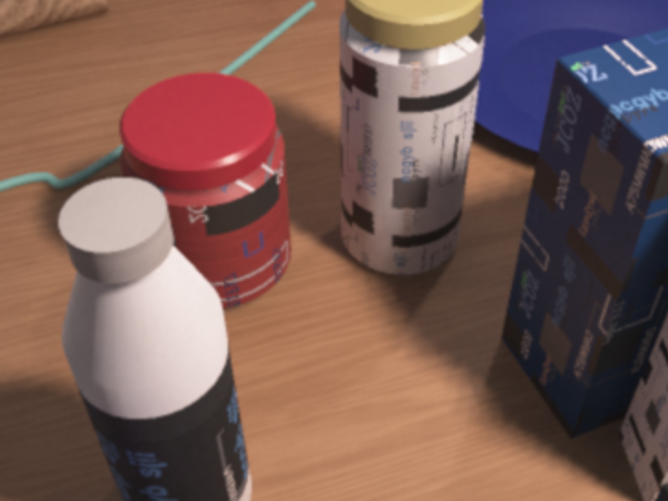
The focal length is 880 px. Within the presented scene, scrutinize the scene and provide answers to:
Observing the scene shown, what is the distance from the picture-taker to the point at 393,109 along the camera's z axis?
1.196ft

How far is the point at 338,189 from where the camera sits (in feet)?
1.610

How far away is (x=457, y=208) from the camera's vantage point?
425mm

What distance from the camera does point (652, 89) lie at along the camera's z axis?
288 millimetres

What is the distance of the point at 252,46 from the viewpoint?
580 millimetres

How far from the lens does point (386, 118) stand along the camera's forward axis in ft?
1.212

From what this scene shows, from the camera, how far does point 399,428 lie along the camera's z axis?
15.21 inches

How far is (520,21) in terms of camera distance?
0.589 meters

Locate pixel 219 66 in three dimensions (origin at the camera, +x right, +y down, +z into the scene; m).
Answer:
(-0.075, -0.120, 0.573)

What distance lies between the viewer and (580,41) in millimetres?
580
